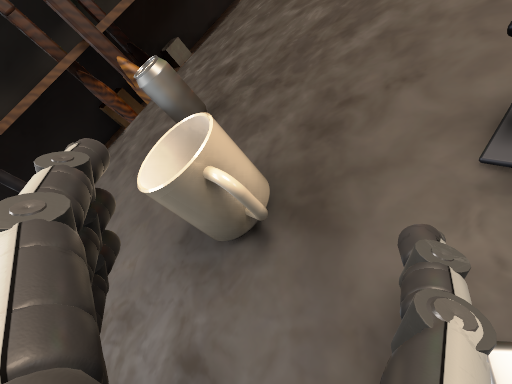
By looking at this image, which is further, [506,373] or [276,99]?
[276,99]

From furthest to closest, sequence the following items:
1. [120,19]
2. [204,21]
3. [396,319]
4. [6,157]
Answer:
[204,21] → [120,19] → [6,157] → [396,319]

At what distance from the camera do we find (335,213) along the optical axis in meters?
0.233

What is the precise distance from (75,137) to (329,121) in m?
2.065

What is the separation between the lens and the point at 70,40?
1.755m

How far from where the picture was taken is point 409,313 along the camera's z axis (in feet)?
0.284

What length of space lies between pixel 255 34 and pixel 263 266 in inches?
21.39

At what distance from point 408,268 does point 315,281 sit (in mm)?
106

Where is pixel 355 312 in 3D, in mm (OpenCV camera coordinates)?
(63, 76, 182)

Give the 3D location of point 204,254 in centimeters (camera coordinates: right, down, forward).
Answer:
(-5.3, 6.5, 29.7)

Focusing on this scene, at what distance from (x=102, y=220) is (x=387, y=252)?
0.559 feet

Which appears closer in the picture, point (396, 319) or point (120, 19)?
point (396, 319)

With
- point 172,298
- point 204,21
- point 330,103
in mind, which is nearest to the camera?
point 172,298

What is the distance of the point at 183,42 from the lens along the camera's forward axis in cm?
214.0

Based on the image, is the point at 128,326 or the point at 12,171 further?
the point at 12,171

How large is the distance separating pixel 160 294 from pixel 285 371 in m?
0.166

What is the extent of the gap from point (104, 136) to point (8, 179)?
1.365 metres

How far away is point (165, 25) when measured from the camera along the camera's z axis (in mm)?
2039

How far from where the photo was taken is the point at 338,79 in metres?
0.339

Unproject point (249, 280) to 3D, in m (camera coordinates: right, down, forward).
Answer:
(-0.006, 0.075, 0.244)

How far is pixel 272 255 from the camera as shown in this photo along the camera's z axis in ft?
0.806

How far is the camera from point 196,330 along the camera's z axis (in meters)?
0.246

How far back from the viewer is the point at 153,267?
33.6 centimetres
